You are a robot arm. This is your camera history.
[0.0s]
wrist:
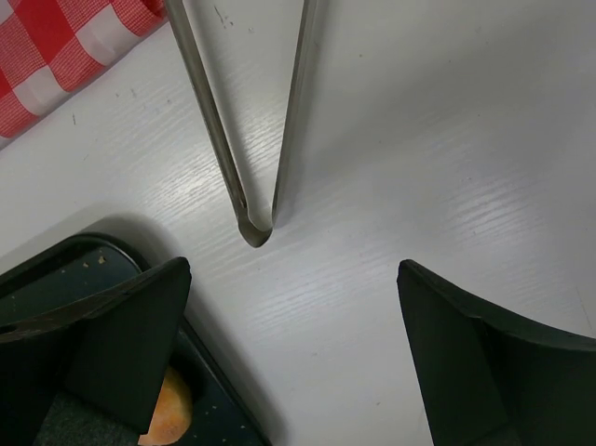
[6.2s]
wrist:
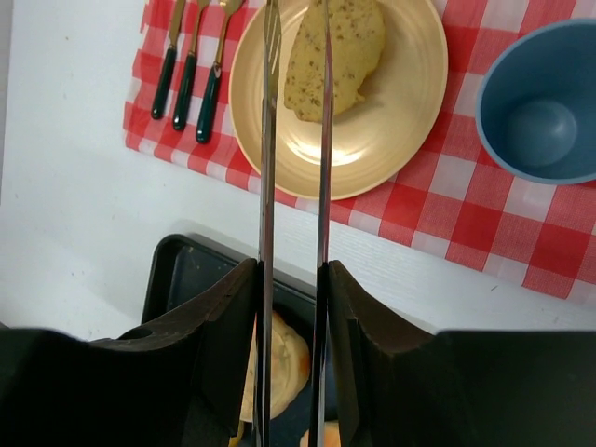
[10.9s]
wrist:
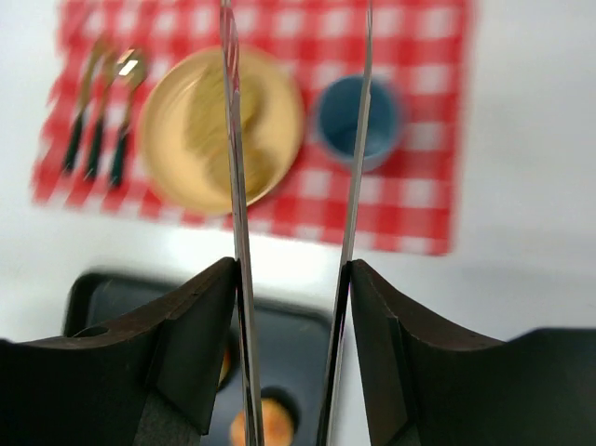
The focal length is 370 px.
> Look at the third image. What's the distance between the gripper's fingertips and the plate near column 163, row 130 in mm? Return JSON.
{"estimate_mm": 372}
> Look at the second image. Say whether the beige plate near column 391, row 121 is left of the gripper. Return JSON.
{"estimate": false}
